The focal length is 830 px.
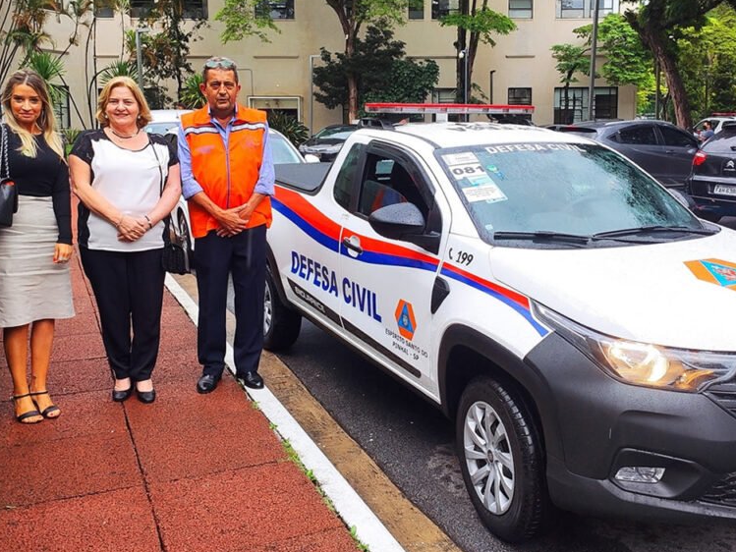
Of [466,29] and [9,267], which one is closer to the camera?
[9,267]

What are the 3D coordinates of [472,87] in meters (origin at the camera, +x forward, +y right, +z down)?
(34.30, 4.31, -7.79)

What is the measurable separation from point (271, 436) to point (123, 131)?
70.9 inches

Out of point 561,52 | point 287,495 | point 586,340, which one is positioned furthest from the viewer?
point 561,52

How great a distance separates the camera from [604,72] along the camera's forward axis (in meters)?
34.6

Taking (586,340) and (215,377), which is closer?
(586,340)

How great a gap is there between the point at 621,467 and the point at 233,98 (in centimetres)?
300

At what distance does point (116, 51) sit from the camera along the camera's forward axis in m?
31.5

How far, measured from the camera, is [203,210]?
4.84m

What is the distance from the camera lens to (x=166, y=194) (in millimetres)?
4615

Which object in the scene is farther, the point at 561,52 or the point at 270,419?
the point at 561,52

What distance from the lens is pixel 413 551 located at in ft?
11.1

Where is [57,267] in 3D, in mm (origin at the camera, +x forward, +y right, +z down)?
(4545, -1652, -45)

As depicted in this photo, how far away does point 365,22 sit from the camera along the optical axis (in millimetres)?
32483

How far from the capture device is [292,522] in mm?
3469

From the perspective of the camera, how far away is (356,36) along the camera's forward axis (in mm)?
31031

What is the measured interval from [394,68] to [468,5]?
12.7ft

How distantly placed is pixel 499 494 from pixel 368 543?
0.57m

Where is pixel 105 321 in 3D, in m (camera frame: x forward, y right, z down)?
(4.77, -1.47, 0.26)

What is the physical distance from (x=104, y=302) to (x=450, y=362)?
209 cm

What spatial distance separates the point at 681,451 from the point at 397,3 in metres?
28.1

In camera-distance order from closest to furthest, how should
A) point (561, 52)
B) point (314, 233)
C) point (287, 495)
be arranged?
point (287, 495) < point (314, 233) < point (561, 52)

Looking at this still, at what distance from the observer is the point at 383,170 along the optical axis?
4.73 metres
